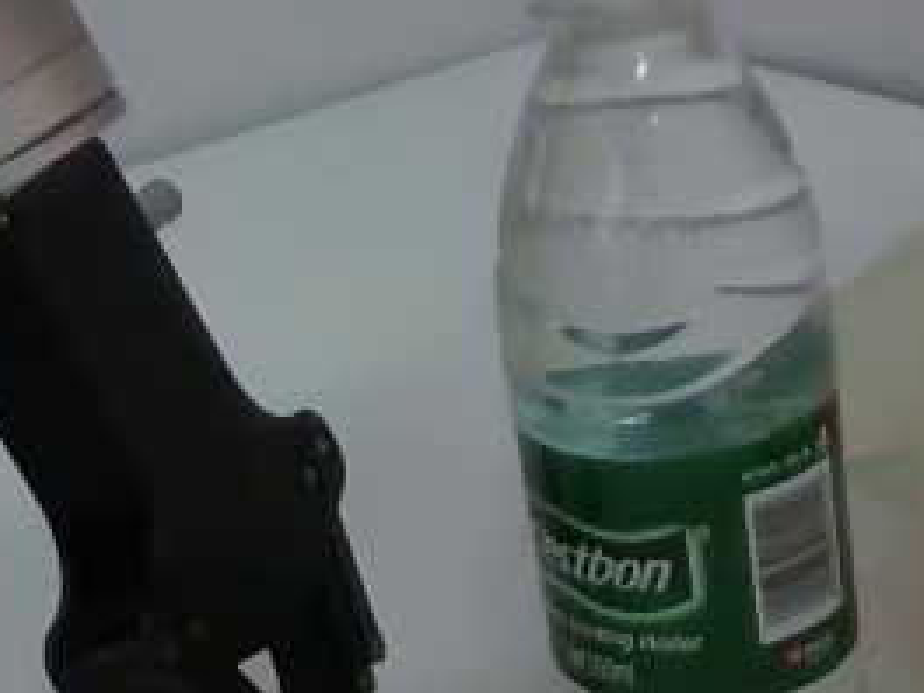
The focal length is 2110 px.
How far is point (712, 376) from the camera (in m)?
0.369
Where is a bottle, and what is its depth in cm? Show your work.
Pixel: (680, 414)
Edges: (505, 364), (832, 326)
Size in pixels = √((832 − 505)² + (364 − 326)²) = 329 px
True size ≈ 5.7 cm
Depth = focal length × true size / size in pixels = 2110 × 5.7 / 329 = 36.6 cm
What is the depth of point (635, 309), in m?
0.369
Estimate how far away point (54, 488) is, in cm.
36.2
